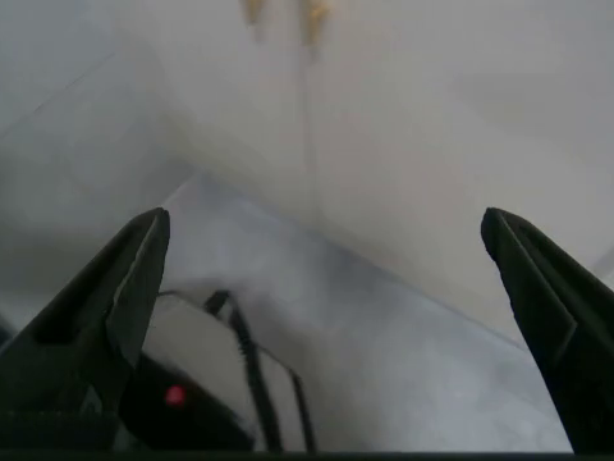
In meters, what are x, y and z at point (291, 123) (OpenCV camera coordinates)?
(-0.024, -0.162, 0.638)

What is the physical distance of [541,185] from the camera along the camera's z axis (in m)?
0.451

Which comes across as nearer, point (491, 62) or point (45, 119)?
point (491, 62)

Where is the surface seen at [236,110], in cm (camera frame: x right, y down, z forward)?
(-12.0, -20.2, 70.6)

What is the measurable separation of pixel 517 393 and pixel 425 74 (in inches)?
23.92

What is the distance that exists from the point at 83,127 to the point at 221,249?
380 millimetres

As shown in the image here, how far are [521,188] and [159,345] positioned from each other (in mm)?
537

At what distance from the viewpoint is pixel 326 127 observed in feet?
1.973

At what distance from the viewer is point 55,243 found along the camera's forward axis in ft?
2.838

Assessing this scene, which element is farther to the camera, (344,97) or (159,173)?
(159,173)

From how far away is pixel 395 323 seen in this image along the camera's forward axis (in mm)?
845

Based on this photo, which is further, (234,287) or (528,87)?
(234,287)

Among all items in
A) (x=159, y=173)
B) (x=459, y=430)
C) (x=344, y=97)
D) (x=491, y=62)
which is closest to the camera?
(x=491, y=62)

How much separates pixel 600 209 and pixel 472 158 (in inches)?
5.32

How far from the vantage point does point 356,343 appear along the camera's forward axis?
2.735 ft

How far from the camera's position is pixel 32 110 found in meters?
0.706

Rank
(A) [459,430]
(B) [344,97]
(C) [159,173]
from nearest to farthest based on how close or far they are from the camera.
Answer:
(B) [344,97] < (A) [459,430] < (C) [159,173]

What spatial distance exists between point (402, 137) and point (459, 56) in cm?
14.9

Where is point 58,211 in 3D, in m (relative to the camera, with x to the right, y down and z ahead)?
(-0.502, -0.038, 0.833)

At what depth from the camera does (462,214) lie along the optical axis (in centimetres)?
57.4

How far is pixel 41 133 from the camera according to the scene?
736mm

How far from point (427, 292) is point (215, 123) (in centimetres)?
52.7

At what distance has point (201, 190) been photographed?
1.068 m
